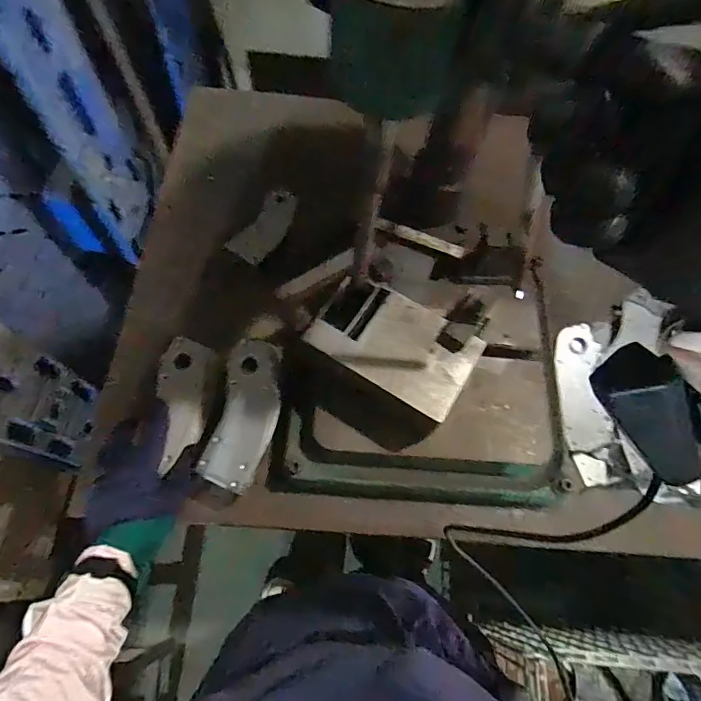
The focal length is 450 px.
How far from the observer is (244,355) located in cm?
57.5

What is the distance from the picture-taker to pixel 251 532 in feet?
3.838

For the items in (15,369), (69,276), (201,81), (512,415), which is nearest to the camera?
(512,415)

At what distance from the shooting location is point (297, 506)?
1.942 ft

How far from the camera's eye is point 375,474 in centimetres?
57.1

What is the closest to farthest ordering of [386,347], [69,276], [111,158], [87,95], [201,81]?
[386,347], [87,95], [111,158], [69,276], [201,81]

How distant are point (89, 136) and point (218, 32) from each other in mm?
606

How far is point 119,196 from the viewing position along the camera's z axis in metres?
0.856

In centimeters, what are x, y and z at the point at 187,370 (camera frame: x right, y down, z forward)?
(-21.2, 2.6, 58.9)

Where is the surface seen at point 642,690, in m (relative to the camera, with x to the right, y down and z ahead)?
(0.661, 0.770, 1.028)

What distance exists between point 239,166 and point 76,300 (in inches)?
18.11

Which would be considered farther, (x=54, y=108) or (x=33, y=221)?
(x=33, y=221)

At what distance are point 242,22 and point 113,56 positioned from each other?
0.588 meters

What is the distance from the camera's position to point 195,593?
115.4cm

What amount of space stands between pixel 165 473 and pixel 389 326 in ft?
1.016

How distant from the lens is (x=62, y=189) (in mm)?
840

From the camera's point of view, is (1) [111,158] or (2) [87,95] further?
(1) [111,158]

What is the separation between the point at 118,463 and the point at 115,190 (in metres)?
0.568

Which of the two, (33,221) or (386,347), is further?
(33,221)

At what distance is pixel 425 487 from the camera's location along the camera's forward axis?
1.868 ft

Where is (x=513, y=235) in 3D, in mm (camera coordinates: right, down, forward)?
(224, -157, 622)

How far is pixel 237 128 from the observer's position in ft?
2.636

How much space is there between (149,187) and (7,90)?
0.266 m
